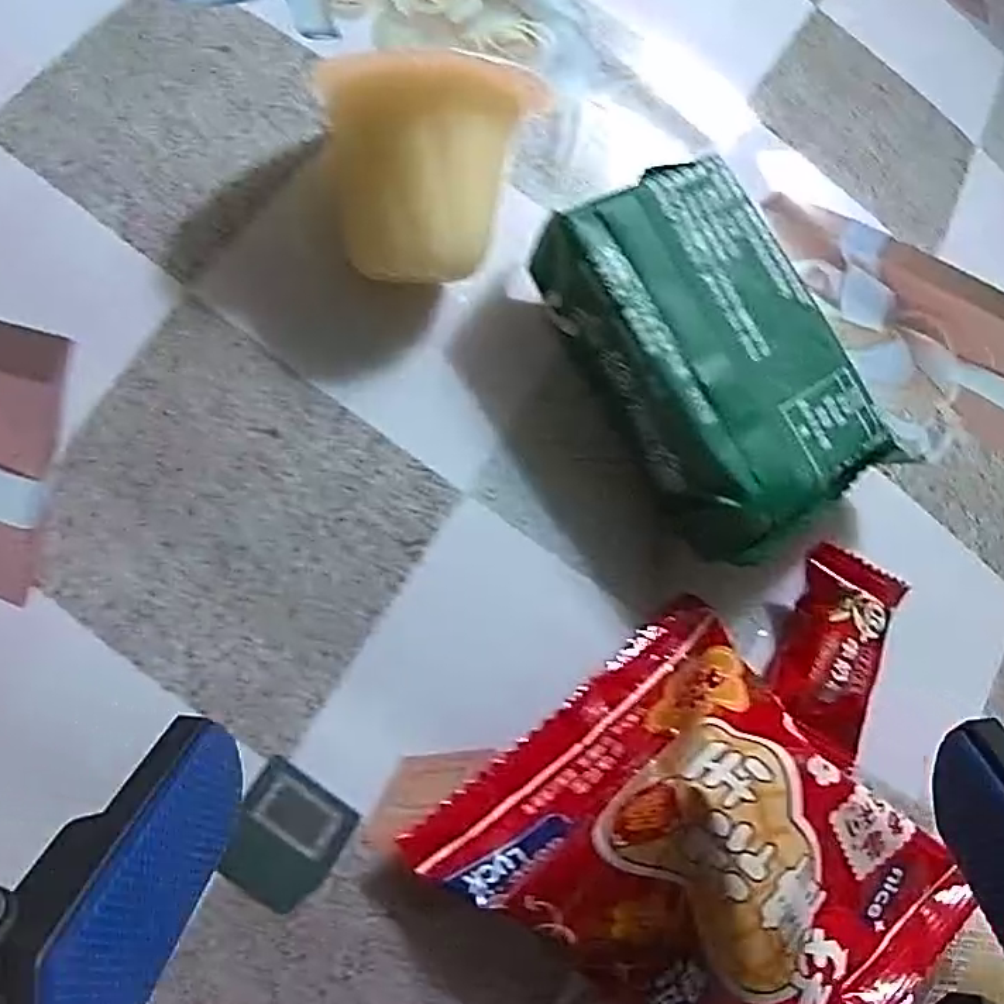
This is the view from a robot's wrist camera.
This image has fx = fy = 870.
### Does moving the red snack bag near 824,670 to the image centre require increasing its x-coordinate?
no

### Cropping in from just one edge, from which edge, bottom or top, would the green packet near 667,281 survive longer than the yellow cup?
top

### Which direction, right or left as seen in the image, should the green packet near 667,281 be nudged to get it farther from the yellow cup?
right

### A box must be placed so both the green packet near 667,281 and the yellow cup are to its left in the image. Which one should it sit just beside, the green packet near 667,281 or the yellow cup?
the green packet

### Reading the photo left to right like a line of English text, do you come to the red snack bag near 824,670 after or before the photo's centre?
after

